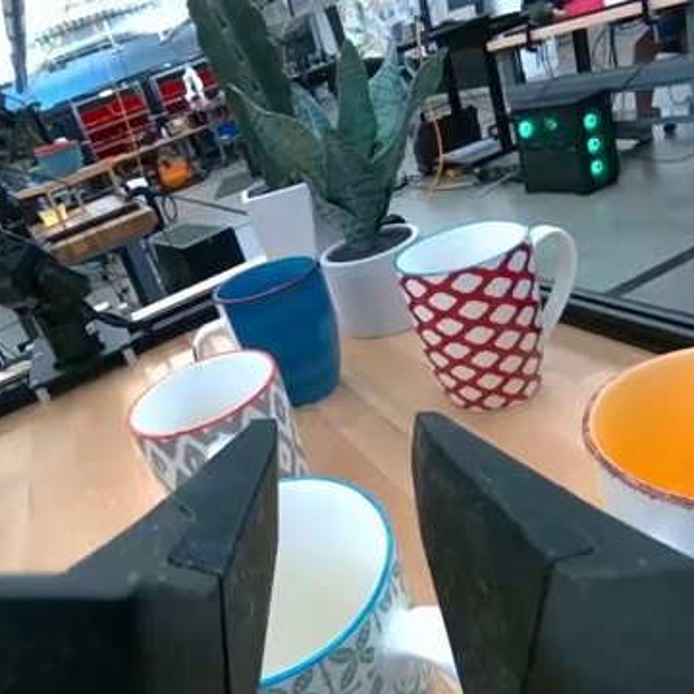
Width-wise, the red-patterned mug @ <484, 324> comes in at 10.7 centimetres.
